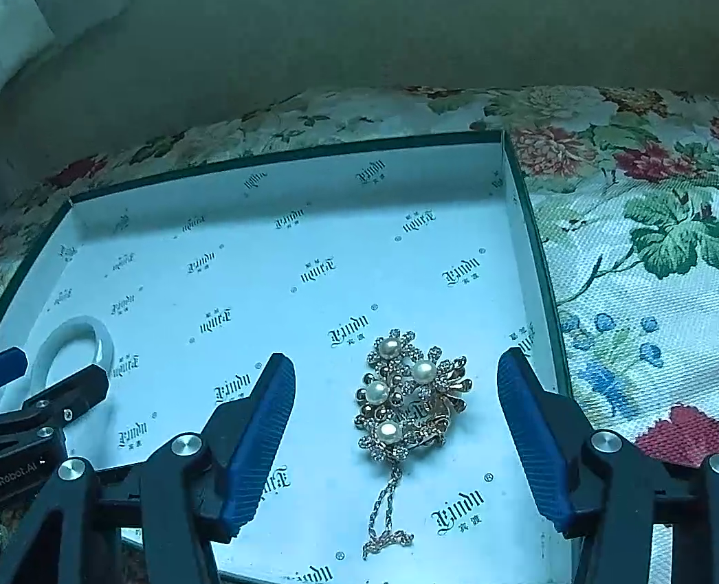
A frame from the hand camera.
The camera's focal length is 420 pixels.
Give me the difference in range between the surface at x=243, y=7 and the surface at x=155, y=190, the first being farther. 10 centimeters.
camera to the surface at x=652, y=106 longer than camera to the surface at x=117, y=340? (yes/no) Yes.
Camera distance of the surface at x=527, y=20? 34 centimeters.
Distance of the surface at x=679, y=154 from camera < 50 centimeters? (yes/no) Yes.
